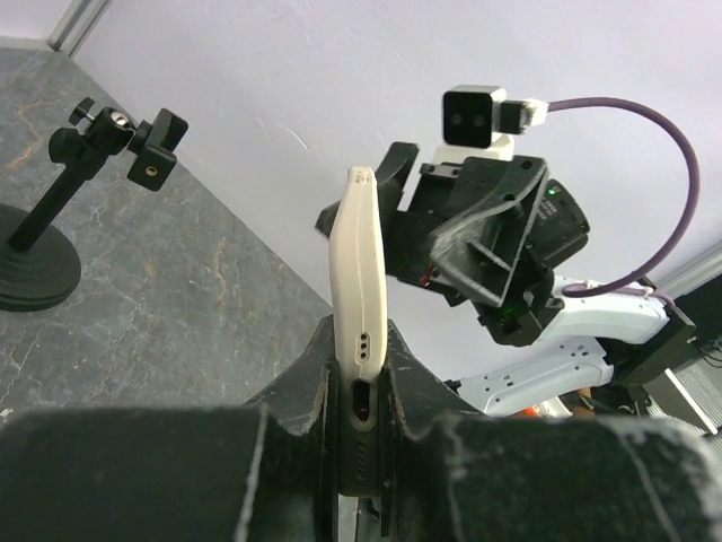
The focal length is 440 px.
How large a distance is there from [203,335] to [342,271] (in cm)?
45.9

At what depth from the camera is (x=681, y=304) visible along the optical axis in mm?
879

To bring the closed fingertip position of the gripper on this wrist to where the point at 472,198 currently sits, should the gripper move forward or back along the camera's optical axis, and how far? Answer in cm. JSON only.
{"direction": "forward", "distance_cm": 15.6}

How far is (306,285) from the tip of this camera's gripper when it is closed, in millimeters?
667

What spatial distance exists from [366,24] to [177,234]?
0.428 m

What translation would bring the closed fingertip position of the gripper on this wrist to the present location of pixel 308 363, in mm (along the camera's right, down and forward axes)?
(-12, 2, -46)

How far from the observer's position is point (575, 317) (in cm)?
44.9

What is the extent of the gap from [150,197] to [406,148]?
0.434 meters

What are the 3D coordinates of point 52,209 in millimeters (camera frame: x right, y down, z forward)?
(-260, -52, 360)

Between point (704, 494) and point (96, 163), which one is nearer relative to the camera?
point (704, 494)

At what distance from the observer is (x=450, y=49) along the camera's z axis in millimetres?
688

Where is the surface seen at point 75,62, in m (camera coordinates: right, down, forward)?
(-0.478, -0.343, 0.715)

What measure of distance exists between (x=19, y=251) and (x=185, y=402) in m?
0.199

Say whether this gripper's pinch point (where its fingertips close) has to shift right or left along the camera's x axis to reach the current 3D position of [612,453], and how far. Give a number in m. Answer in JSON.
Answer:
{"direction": "right", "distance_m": 0.019}

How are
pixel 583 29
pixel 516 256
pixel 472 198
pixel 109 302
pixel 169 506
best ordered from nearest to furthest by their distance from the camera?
pixel 169 506, pixel 516 256, pixel 472 198, pixel 109 302, pixel 583 29

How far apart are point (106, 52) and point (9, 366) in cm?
59.4

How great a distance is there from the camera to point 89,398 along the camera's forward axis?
0.366 m

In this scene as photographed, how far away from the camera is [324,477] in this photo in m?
0.075

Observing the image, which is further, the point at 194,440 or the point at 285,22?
the point at 285,22

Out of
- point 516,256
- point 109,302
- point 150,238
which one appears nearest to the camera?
point 516,256

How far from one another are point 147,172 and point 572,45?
65.4 centimetres

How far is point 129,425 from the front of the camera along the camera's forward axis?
33 mm

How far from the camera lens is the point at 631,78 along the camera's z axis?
68.8cm

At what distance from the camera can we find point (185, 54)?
0.710m

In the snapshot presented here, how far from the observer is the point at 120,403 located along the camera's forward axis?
38.3 cm

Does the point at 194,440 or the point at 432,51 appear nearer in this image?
the point at 194,440

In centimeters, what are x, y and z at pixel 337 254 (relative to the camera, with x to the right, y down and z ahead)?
(-0.7, -0.4, 10.6)
